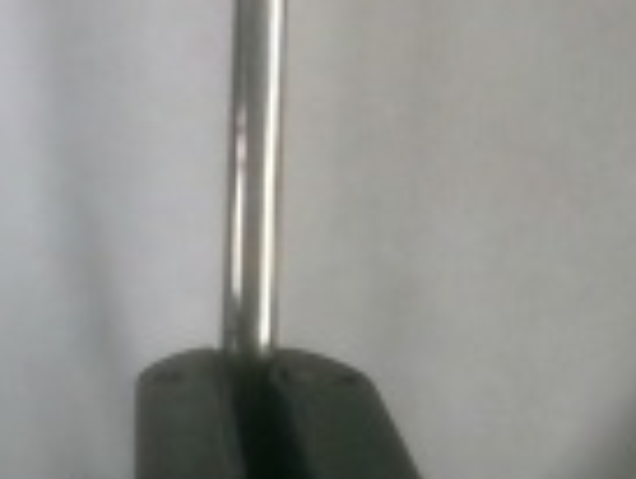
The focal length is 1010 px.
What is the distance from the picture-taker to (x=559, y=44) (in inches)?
6.26

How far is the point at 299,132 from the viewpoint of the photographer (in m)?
0.149

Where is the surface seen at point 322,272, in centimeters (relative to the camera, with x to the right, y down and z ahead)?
(0.0, 0.5, 15.0)

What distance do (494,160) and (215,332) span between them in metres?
0.048

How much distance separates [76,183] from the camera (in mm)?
142

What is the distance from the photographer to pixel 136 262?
0.470 feet

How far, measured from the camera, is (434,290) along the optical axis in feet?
0.504

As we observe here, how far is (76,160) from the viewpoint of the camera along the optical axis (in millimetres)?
142

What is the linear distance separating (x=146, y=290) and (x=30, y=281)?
17mm

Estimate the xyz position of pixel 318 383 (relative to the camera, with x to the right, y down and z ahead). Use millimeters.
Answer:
(0, 12, 87)

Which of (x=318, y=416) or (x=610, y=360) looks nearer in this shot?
(x=318, y=416)

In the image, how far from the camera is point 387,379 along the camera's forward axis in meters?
0.152

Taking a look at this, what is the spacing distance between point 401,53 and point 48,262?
5.9 centimetres

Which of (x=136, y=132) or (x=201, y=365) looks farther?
(x=136, y=132)

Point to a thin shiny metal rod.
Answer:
(253,86)

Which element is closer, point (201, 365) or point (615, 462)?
point (201, 365)

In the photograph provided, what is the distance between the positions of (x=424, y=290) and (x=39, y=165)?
5.9 centimetres

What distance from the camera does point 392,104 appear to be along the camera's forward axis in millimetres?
153
